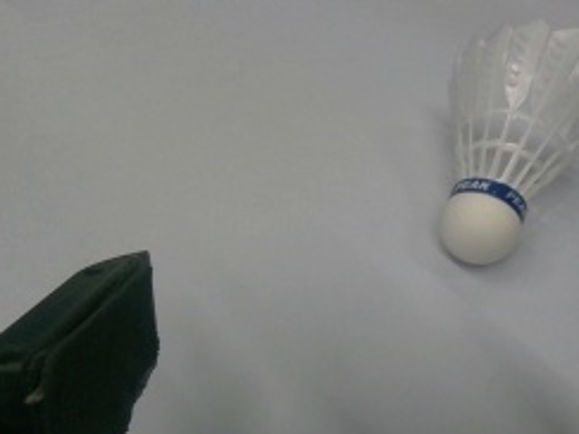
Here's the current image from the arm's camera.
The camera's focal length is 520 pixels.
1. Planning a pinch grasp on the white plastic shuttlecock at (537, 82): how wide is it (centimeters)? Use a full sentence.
From the image, the width of the white plastic shuttlecock at (537, 82) is estimated at 4.9 cm.
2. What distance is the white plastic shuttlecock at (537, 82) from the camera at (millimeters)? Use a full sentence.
In this image, the depth of the white plastic shuttlecock at (537, 82) is roughly 172 mm.
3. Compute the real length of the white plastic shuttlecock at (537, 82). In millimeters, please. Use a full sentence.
The longest visible dimension of the white plastic shuttlecock at (537, 82) is 69 mm.
